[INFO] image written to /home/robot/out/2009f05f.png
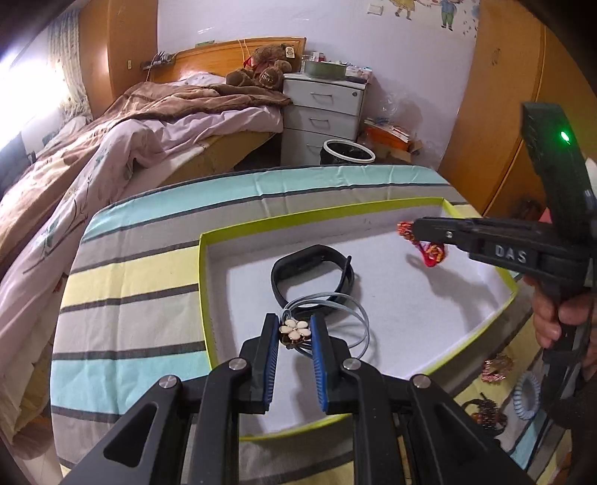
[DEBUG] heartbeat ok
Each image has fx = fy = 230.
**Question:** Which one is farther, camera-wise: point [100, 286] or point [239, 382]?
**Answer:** Point [100, 286].

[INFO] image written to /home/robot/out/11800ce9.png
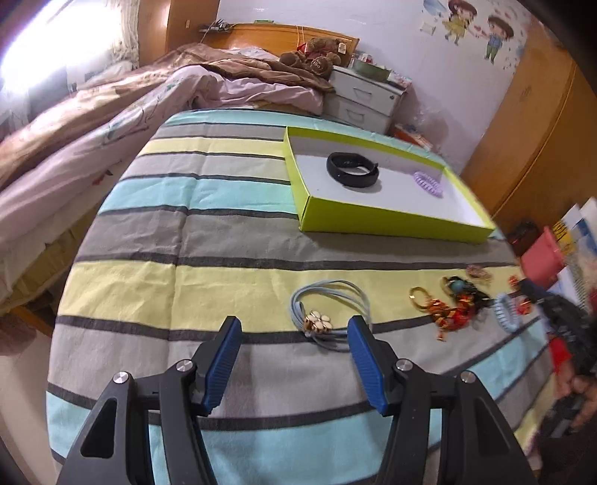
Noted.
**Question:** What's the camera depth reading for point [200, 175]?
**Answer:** 203 mm.

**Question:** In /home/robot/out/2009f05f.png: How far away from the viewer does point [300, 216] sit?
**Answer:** 195 mm.

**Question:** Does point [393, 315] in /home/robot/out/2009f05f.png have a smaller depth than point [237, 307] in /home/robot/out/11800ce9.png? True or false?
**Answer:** False.

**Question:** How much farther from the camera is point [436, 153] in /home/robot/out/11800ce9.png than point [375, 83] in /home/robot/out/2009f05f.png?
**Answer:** 243 mm.

